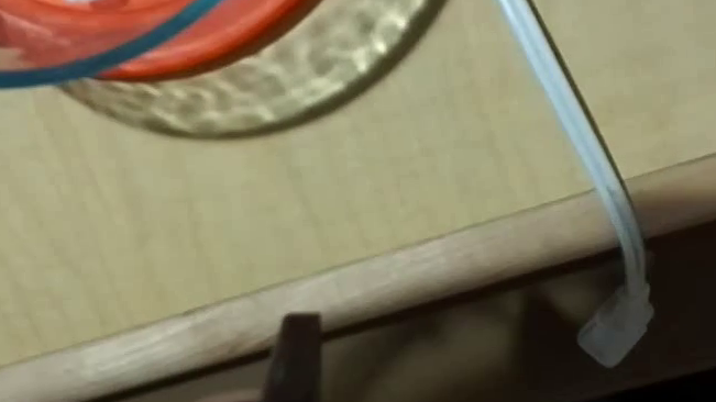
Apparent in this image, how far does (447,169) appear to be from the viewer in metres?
0.246

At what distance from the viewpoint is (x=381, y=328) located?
291mm

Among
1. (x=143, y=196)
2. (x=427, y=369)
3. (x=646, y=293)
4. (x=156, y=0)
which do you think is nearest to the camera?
(x=156, y=0)

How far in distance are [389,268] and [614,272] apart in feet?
0.269

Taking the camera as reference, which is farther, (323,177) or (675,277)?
(675,277)

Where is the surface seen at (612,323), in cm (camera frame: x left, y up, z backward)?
(-9.3, -4.5, -28.9)

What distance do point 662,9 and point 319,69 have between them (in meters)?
0.101

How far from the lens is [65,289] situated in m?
0.259

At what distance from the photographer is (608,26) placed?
0.776ft

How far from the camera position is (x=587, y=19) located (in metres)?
0.236

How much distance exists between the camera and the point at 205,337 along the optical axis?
0.261 metres

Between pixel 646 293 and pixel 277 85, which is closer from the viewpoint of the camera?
pixel 277 85

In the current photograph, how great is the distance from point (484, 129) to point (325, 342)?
0.329 ft

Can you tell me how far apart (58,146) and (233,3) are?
0.234 feet

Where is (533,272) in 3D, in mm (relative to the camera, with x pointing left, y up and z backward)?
(-57, -24, -260)

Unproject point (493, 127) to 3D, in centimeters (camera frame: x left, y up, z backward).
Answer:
(-4.1, 2.2, -24.3)

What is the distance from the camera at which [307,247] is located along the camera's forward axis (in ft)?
0.829

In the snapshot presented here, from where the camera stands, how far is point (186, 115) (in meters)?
0.243

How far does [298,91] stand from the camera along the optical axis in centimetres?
24.0

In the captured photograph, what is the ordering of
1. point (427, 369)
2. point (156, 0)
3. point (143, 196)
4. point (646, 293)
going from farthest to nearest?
1. point (427, 369)
2. point (646, 293)
3. point (143, 196)
4. point (156, 0)

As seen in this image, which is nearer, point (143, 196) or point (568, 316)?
point (143, 196)

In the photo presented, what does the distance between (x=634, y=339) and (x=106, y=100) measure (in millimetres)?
204

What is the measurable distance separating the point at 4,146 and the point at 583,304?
7.86 inches
